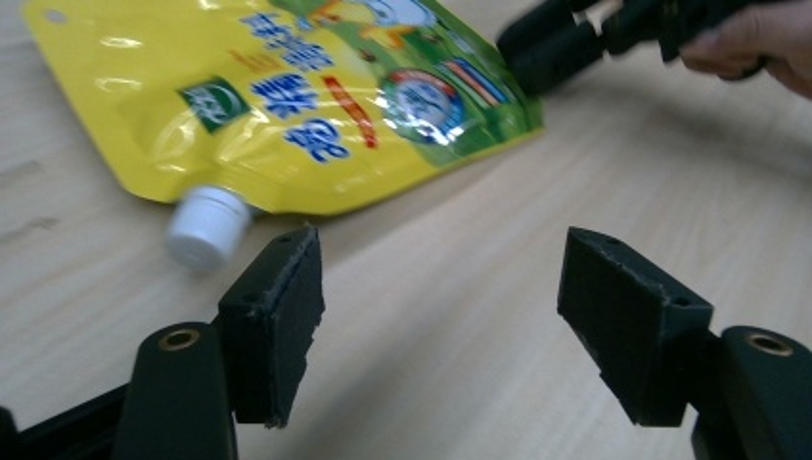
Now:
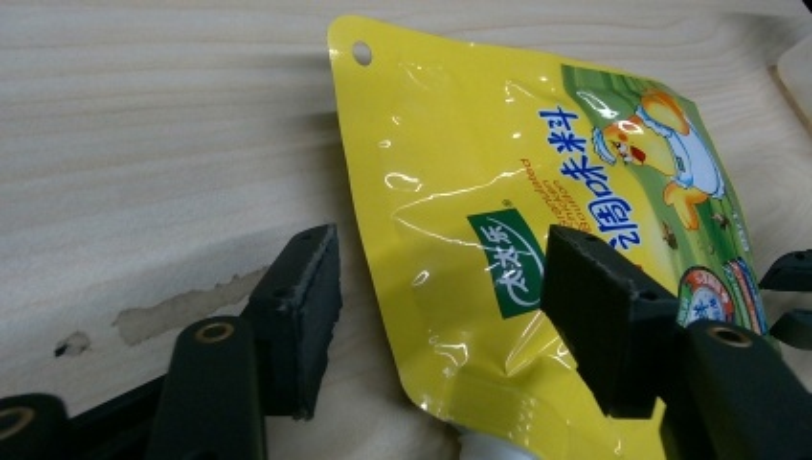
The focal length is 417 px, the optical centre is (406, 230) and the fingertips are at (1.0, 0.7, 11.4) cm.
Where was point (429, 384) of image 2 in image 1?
[150, 182]
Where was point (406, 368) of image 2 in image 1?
[128, 176]
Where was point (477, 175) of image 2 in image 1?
[185, 67]
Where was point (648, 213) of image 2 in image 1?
[342, 47]
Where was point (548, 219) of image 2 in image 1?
[247, 74]
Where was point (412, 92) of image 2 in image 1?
[112, 30]
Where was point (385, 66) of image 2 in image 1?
[79, 19]
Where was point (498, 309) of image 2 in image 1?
[201, 130]
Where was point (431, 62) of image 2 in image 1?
[123, 10]
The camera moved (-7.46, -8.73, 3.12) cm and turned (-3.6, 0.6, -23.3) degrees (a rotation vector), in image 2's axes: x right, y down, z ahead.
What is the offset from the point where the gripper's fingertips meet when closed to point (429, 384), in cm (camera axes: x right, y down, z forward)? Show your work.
Match in image 1: (150, 182)
Lens distortion: small
Without the rotation = (150, 182) rotated by (3.6, -0.6, 23.3) degrees = (186, 55)
Shift in y = 55 - 384 = -329 px
Pixels from centre = 55 - 230 = -175 px
Depth = (focal length · move down - pixels from centre · move ahead) / shift = (417 · (-8.73) - (-175) · 3.12) / (-329) = (-3640.41 - (-546)) / (-329) = -3094.41 / (-329) = 9.4 cm
Right of the camera = (x - centre x) · depth / focal length = (429 - 406) · 9.4 / 417 = 0.5 cm
Down from the camera = (y - centre y) · depth / focal length = (384 - 230) · 9.4 / 417 = 3.5 cm
From the fingertips = (right, down, depth) - fingertips = (0.5, 3.5, 9.4) - (1.0, 0.7, 11.4) = (-0.5, 2.8, -2.0) cm
Is that point where the fingertips would close? no
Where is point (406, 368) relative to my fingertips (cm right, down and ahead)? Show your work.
Match in image 1: (128, 176)
Lens distortion: small
Without the rotation = (128, 176) rotated by (3.6, -0.6, 23.3) degrees = (167, 40)
Shift in y = 40 - 368 = -328 px
Pixels from centre = 40 - 230 = -190 px
Depth = (focal length · move down - pixels from centre · move ahead) / shift = (417 · (-8.73) - (-190) · 3.12) / (-328) = (-3640.41 - (-592.8)) / (-328) = -3047.61 / (-328) = 9.3 cm
Right of the camera = (x - centre x) · depth / focal length = (406 - 406) · 9.3 / 417 = 0.0 cm
Down from the camera = (y - centre y) · depth / focal length = (368 - 230) · 9.3 / 417 = 3.1 cm
From the fingertips = (right, down, depth) - fingertips = (0.0, 3.1, 9.3) - (1.0, 0.7, 11.4) = (-1.0, 2.4, -2.1) cm
Is that point where the fingertips would close? maybe
